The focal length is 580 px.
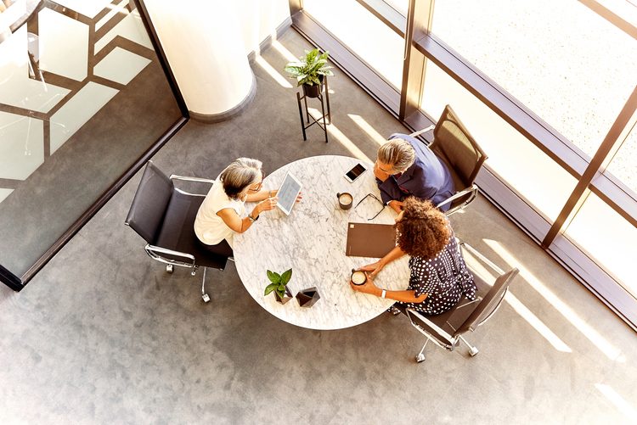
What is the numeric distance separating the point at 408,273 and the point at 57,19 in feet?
9.59

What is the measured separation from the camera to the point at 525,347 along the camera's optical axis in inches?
163

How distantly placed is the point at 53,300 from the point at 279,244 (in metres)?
2.09

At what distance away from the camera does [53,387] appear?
4.26 metres

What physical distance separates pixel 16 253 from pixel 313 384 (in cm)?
256

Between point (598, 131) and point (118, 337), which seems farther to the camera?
point (118, 337)

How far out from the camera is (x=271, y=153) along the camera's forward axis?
5.07 meters

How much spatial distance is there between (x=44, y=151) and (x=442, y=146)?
297 cm

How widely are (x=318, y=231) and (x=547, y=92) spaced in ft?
5.82

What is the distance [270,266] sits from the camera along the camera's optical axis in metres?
3.66

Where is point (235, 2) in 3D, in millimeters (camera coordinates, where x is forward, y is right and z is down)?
(4949, -712, -1804)

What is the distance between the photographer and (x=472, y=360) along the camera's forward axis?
163 inches

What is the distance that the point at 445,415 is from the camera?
3.97 meters

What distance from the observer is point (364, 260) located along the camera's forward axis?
362cm

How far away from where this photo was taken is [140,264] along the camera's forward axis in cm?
464

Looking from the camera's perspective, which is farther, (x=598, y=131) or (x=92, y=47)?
(x=92, y=47)

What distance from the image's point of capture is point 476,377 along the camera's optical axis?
4078mm

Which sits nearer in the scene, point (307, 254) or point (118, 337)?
point (307, 254)

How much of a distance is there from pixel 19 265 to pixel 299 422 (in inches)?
101

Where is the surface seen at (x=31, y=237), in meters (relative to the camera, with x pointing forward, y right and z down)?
(4.58, -2.29, 0.20)

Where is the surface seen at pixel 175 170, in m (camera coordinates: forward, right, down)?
(5.06, -1.26, -0.37)
